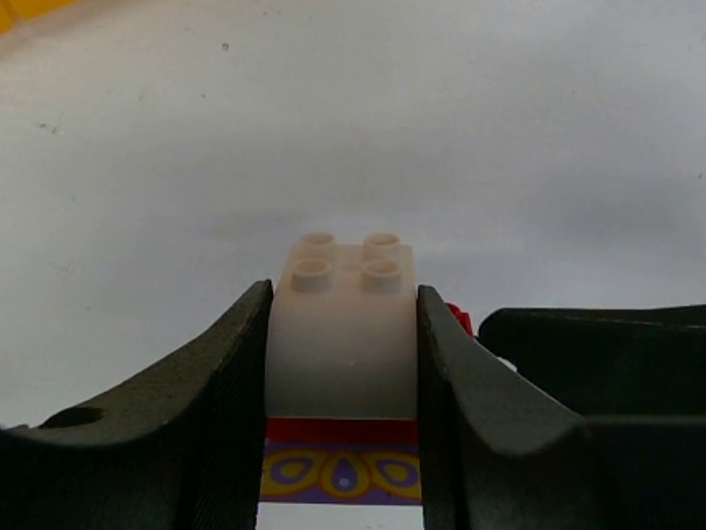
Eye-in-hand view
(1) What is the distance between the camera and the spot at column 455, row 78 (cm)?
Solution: The camera is 31.5 centimeters from the spot at column 455, row 78.
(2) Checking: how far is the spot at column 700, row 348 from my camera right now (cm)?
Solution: The depth is 16.4 centimeters.
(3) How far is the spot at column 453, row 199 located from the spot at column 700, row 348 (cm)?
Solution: Somewhere around 18.2 centimeters.
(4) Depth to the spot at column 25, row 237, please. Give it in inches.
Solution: 10.0 inches from the camera.
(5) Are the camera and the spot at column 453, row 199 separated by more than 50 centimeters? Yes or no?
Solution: no
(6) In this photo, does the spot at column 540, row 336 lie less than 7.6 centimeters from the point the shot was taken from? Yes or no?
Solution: no
